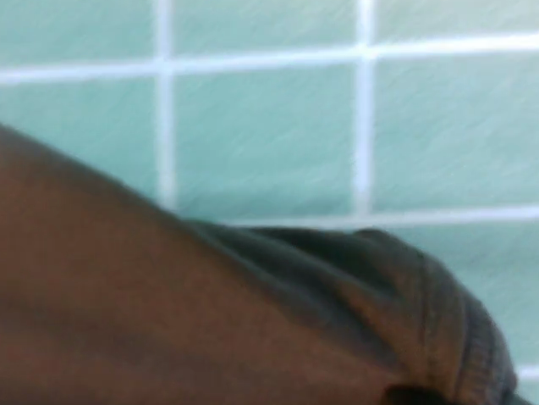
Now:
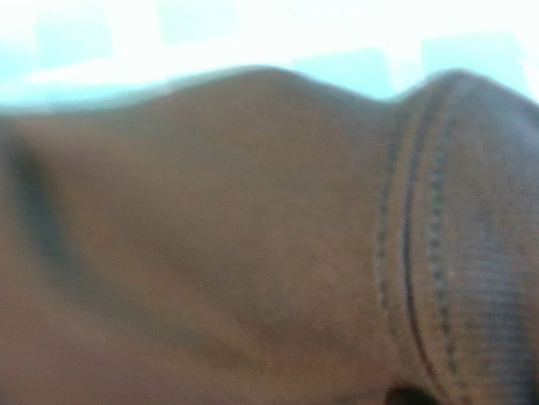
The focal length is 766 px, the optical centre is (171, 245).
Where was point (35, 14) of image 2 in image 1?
out of view
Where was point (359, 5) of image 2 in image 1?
out of view
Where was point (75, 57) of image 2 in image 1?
out of view
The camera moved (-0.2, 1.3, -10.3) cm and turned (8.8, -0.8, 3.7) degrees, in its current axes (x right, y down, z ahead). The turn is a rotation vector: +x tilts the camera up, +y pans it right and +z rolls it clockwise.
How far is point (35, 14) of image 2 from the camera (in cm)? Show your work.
Same point in image 1: out of view, so can't triangulate
Estimated depth ≈ 28.7 cm
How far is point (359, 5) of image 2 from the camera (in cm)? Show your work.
Same point in image 1: out of view, so can't triangulate
Estimated depth ≈ 27.9 cm
